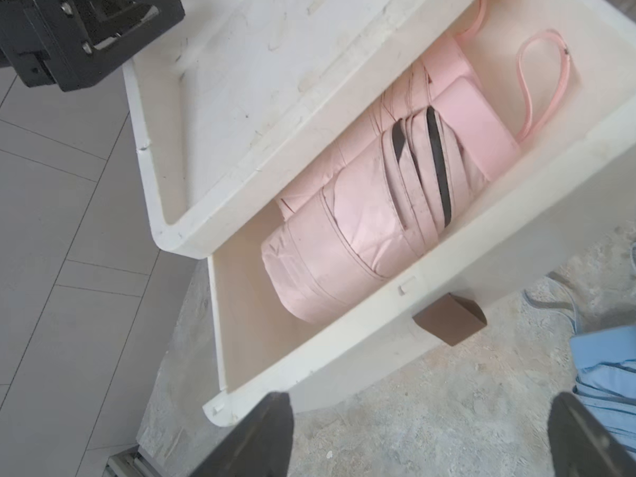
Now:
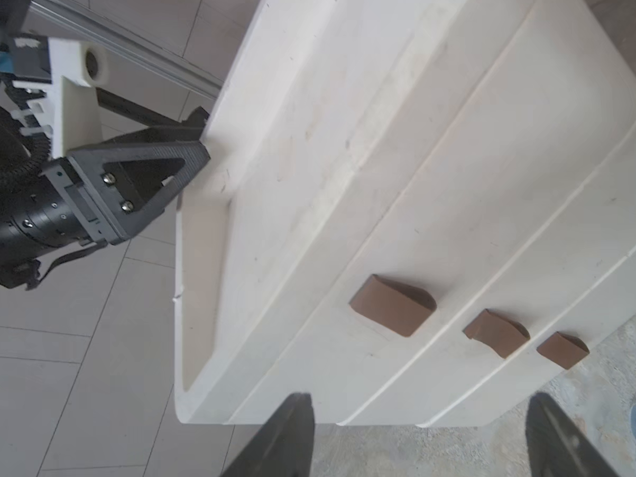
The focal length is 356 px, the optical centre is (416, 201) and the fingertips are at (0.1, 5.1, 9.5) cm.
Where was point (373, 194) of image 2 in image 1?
[397, 55]
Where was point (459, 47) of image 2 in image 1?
out of view
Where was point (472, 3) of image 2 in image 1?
out of view
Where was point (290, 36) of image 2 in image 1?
out of view
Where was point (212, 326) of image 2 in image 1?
[183, 179]
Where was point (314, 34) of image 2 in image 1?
out of view
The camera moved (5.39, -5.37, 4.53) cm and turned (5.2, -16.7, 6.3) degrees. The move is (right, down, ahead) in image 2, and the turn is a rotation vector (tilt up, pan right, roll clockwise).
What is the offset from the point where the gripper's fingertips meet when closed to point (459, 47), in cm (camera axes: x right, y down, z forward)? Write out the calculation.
In image 1: out of view, so can't triangulate
Depth by eye ≈ 10.3 cm
Right of the camera ≈ 1.2 cm
Down from the camera ≈ -4.2 cm
From the fingertips = (right, down, depth) − fingertips = (1.2, -4.2, 10.3) − (0.1, 5.1, 9.5) = (1.1, -9.3, 0.8) cm
Between the fingers? no
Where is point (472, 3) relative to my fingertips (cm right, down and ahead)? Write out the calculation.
In image 1: out of view, so can't triangulate
Depth by eye ≈ 9.7 cm
Right of the camera ≈ 1.5 cm
Down from the camera ≈ -5.1 cm
From the fingertips = (right, down, depth) − fingertips = (1.5, -5.1, 9.7) − (0.1, 5.1, 9.5) = (1.4, -10.2, 0.2) cm
Between the fingers? no
